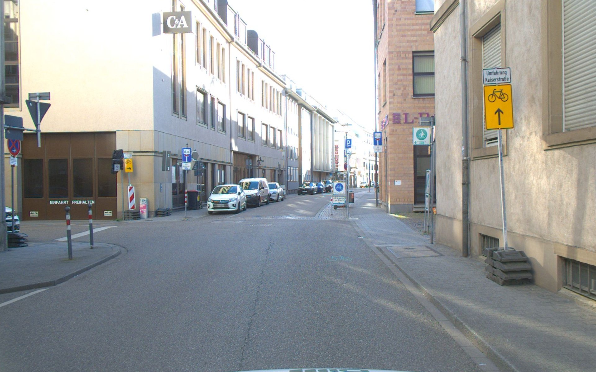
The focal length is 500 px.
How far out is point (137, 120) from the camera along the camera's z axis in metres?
24.1

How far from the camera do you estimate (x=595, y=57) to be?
19.3ft

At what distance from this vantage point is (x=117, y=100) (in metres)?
24.1

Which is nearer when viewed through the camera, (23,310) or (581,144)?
(581,144)

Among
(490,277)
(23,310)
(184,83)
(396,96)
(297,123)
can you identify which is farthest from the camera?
(297,123)

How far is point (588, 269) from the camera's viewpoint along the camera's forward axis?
19.8 feet

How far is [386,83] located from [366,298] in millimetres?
20937

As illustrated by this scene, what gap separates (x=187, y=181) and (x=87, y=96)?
721 cm

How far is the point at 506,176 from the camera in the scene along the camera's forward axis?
26.2ft

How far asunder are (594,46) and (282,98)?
2057 inches

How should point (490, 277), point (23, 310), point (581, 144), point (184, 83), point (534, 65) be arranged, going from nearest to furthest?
point (581, 144) → point (23, 310) → point (534, 65) → point (490, 277) → point (184, 83)

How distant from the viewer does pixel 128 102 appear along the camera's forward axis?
79.0 feet

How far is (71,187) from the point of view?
80.7 ft

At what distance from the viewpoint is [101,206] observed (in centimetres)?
2450

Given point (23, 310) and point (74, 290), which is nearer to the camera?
point (23, 310)

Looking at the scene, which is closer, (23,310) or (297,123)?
(23,310)

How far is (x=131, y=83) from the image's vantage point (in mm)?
24025

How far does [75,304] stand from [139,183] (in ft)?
59.6

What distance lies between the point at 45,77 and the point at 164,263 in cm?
1845

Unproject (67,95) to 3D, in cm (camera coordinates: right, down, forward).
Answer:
(-1132, -401, 2411)

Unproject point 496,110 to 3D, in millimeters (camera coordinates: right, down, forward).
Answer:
(2817, -1001, 7293)

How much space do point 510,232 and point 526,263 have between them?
37.3 inches

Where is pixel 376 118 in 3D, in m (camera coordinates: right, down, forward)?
(4.40, -3.67, 29.99)
